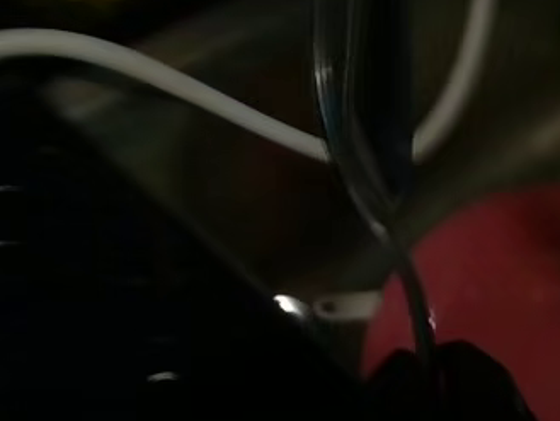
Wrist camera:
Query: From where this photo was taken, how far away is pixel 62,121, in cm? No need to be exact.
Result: 28 cm
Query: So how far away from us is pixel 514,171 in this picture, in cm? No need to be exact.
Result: 53 cm
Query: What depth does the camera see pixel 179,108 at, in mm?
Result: 325 mm
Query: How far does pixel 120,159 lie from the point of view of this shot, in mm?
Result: 311 mm
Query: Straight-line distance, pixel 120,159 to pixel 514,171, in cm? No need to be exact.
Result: 33 cm
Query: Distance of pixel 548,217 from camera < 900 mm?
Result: yes
